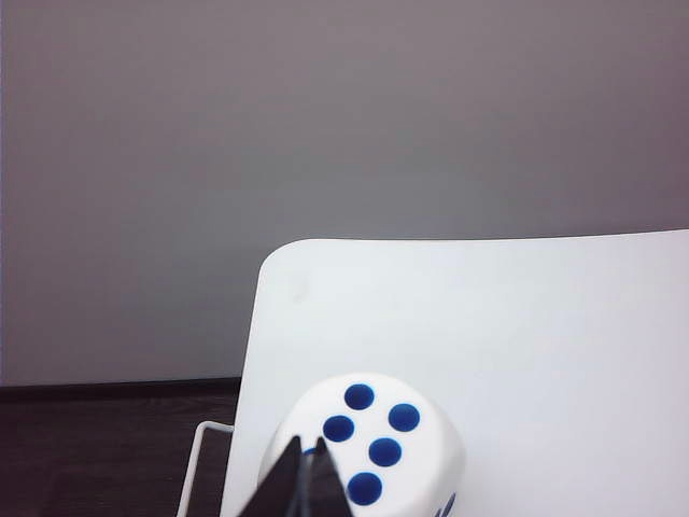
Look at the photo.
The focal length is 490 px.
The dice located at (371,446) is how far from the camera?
0.222 m

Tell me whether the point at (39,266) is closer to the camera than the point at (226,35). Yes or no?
no

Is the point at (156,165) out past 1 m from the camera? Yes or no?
no

